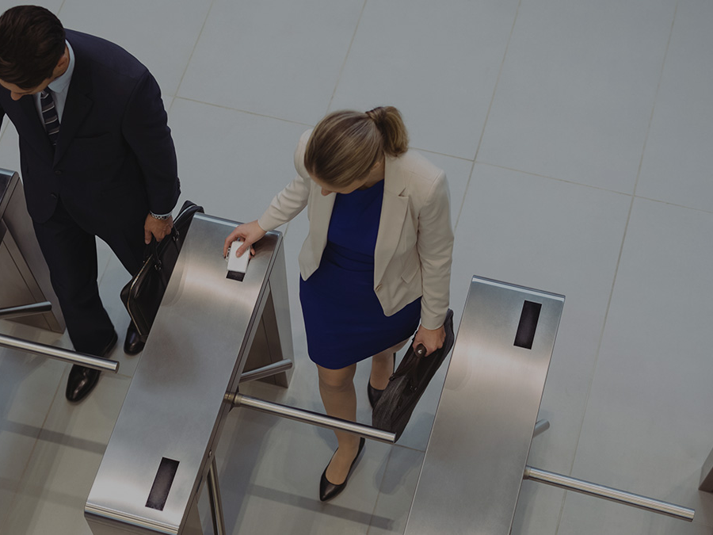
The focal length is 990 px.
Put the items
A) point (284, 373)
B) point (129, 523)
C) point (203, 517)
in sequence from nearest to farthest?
point (129, 523), point (203, 517), point (284, 373)

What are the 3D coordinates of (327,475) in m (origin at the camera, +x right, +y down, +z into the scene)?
(-0.08, 0.59, 2.84)

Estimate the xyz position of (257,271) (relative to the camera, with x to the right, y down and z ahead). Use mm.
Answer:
(-234, 9, 2322)

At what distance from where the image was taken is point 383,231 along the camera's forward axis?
2046 mm

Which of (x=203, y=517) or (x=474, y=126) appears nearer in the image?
(x=203, y=517)

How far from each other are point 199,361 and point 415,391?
50 centimetres

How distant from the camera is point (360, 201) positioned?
80.5 inches

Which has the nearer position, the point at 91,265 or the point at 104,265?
the point at 91,265

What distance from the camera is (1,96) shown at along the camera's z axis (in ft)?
7.12

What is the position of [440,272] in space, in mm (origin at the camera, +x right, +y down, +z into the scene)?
(177, 10, 2152)

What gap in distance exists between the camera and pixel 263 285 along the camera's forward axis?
2322 mm

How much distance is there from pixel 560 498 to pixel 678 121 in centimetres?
150

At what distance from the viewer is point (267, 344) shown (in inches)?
109

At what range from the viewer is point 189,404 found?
2.14 meters

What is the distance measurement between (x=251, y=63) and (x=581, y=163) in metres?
1.26

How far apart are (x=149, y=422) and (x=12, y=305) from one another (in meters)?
1.08

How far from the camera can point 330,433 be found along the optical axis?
3.01m

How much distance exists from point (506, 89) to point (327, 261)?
5.53ft

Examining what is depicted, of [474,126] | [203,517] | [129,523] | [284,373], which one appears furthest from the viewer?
[474,126]

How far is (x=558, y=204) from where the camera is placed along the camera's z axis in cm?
346

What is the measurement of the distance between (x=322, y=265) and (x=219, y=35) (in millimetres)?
1809

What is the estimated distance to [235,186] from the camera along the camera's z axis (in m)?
3.46

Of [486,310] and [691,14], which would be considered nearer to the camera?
[486,310]
